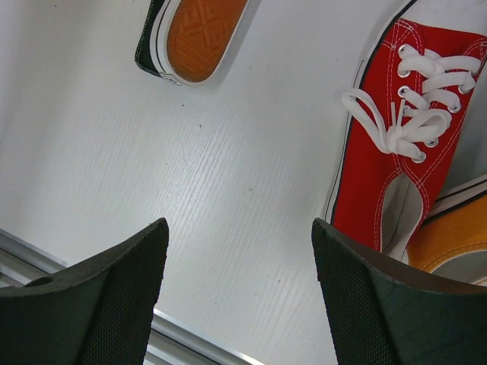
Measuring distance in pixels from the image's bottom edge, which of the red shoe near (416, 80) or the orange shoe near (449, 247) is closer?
the orange shoe
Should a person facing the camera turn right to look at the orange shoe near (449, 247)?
no
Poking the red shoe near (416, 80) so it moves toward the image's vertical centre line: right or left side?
right
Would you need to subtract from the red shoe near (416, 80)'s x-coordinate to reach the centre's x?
yes
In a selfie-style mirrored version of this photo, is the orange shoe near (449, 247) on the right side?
no
